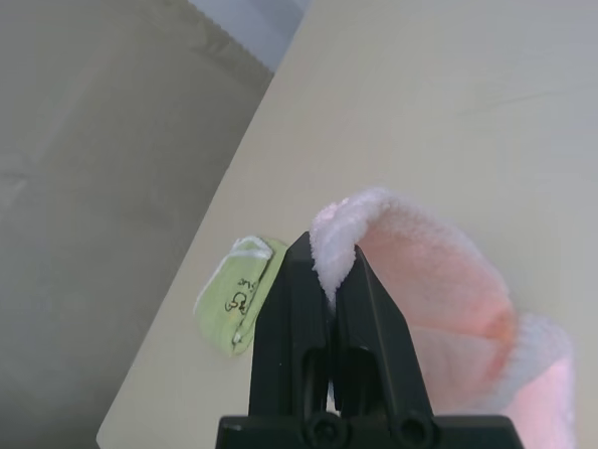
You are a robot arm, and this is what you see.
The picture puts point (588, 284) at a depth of 28.9 centimeters.
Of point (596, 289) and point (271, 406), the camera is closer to point (271, 406).
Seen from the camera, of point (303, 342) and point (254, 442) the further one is point (303, 342).
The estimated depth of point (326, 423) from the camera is 6.5 centimeters.
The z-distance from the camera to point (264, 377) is 7.7 centimeters.
